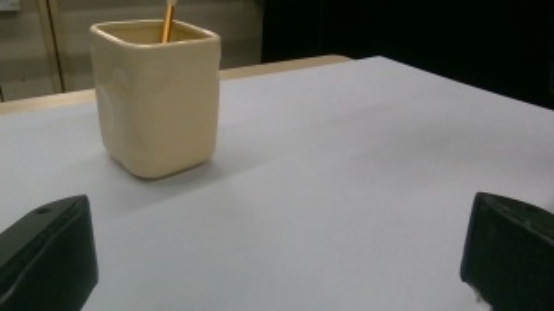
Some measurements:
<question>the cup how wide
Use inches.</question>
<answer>4 in</answer>
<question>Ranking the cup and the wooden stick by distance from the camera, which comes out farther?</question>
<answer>the wooden stick</answer>
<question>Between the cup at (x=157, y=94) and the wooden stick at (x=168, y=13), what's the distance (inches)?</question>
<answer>4 in</answer>
